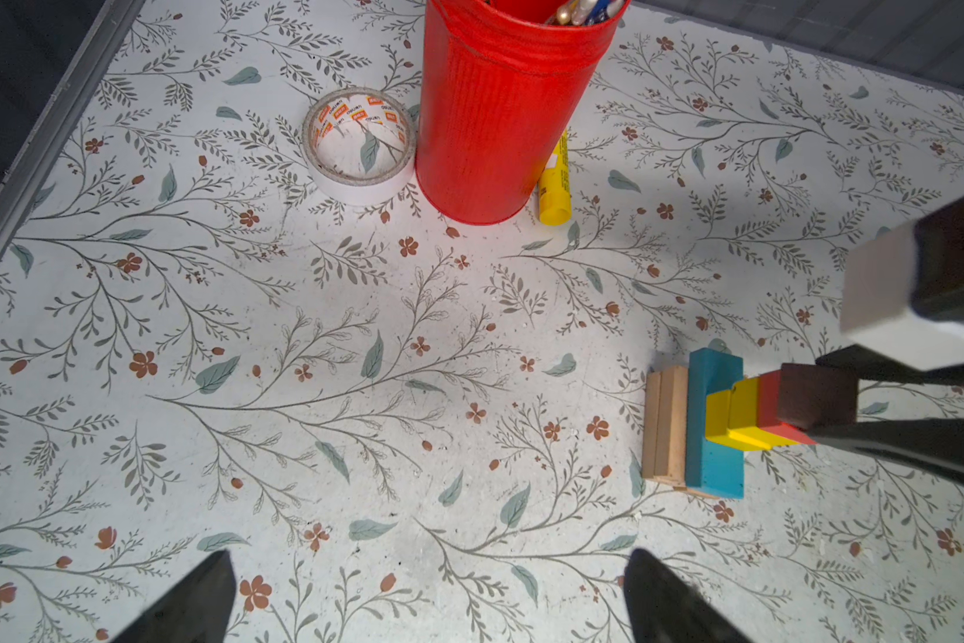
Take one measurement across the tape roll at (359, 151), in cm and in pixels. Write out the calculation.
Actual span ≈ 9.7 cm
Edges: (359, 87), (359, 205)
Span in pixels = 205 - 87 = 118 px
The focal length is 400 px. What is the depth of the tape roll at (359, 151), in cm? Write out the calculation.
Distance from the camera = focal length · actual span / span in pixels = 400 · 9.7 / 118 = 32.9 cm
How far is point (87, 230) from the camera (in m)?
0.300
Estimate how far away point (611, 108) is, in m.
0.383
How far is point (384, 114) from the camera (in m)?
0.339
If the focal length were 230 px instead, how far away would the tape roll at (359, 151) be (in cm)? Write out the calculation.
Distance from the camera = focal length · actual span / span in pixels = 230 · 9.7 / 118 = 18.9 cm
